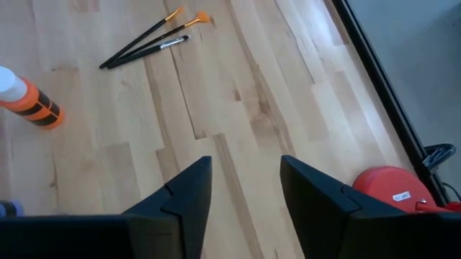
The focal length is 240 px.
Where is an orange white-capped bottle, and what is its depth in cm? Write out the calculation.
Pixel: (23, 99)
Opposite edges: (19, 115), (35, 86)
Size in the image = √((35 − 19)² + (115 − 86)²) = 33 px
Actual size ≈ 3.4 cm
Depth = focal length × actual size / size in the image = 240 × 3.4 / 33 = 24.7 cm
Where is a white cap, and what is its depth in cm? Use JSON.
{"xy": [13, 87], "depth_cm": 21.4}
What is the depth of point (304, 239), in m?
0.085
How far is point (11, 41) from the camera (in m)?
0.317
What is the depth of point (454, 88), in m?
1.805
